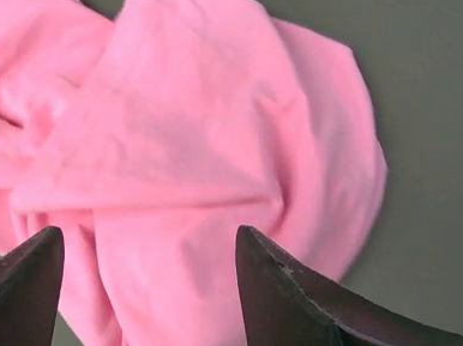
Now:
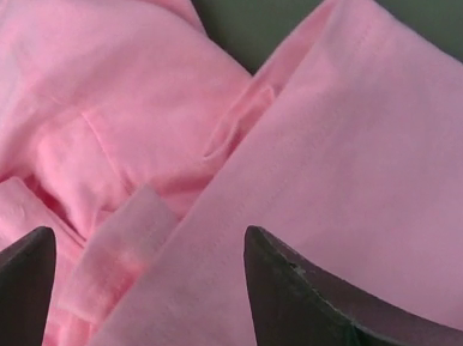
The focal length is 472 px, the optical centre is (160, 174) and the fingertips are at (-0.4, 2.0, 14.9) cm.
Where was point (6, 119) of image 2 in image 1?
out of view
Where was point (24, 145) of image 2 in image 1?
out of view
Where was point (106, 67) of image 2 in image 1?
[31, 32]
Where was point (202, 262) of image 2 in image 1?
[94, 104]
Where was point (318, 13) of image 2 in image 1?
out of view
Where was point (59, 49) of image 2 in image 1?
[4, 26]
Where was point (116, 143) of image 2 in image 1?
[45, 76]
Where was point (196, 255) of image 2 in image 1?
[91, 101]
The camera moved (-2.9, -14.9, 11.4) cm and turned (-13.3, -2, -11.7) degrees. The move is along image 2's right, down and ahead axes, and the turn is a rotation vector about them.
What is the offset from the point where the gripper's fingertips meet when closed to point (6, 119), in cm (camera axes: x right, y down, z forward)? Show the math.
In image 1: out of view, so can't triangulate
Depth by eye ≈ 19.9 cm
Right of the camera = (x - centre x) * depth / focal length = (6 - 160) * 19.9 / 472 = -6.5 cm
Down from the camera = (y - centre y) * depth / focal length = (119 - 174) * 19.9 / 472 = -2.3 cm
From the fingertips = (right, down, depth) - fingertips = (-6.5, -2.3, 19.9) - (-0.4, 2.0, 14.9) = (-6.1, -4.3, 5.0) cm
Would the fingertips close on that exact spot? no
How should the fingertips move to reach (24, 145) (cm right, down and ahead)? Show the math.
In image 1: out of view, so can't triangulate
Depth by eye ≈ 20.3 cm
Right of the camera = (x - centre x) * depth / focal length = (24 - 160) * 20.3 / 472 = -5.8 cm
Down from the camera = (y - centre y) * depth / focal length = (145 - 174) * 20.3 / 472 = -1.2 cm
From the fingertips = (right, down, depth) - fingertips = (-5.8, -1.2, 20.3) - (-0.4, 2.0, 14.9) = (-5.4, -3.2, 5.4) cm
Would the fingertips close on that exact spot? no
